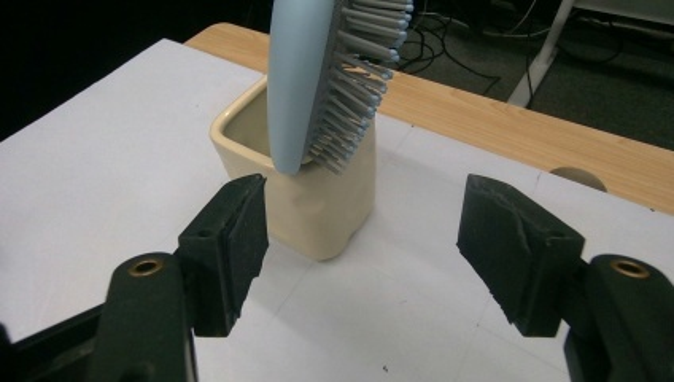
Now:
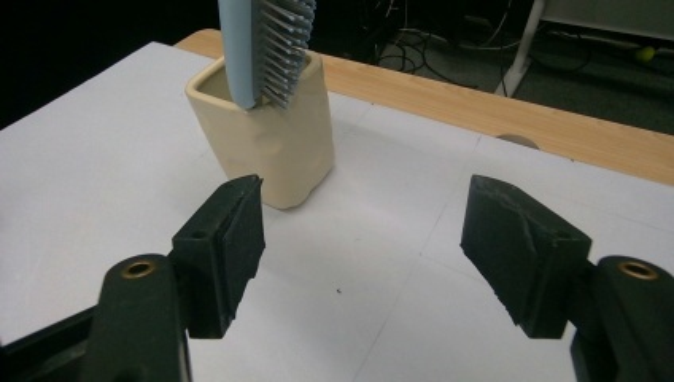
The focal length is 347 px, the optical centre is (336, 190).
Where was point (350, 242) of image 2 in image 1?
[395, 305]
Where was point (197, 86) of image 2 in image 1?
[224, 127]
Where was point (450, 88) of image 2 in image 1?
[498, 106]
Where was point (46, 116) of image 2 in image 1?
[50, 127]
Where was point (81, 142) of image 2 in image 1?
[88, 160]
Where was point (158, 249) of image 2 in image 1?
hidden
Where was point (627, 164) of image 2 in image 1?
out of view
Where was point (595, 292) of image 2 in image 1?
on the gripper
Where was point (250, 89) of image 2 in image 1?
[299, 155]
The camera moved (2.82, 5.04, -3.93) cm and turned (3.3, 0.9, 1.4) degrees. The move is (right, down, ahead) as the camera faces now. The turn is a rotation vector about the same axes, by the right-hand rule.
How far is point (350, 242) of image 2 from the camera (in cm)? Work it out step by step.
Match in image 1: (395, 305)
Lens distortion: small
Without the rotation = (395, 305) rotated by (-3.3, -0.9, -1.4) degrees = (394, 326)
Parallax in y = 326 - 242 = 84 px
Pixels from centre = 326 - 190 = 136 px
Depth = (focal length * move down - pixels from centre * move ahead) / parallax = (347 * 5.04 - 136 * (-3.93)) / 84 = (1748.88 - (-534.48)) / 84 = 2283.36 / 84 = 27.2 cm
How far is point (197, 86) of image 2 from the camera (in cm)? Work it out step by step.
Match in image 1: (224, 127)
Lens distortion: small
Without the rotation = (224, 127) rotated by (-3.3, -0.9, -1.4) degrees = (218, 150)
Parallax in y = 150 - 86 = 64 px
Pixels from centre = 150 - 190 = -40 px
Depth = (focal length * move down - pixels from centre * move ahead) / parallax = (347 * 5.04 - (-40) * (-3.93)) / 64 = (1748.88 - 157.2) / 64 = 1591.68 / 64 = 24.9 cm
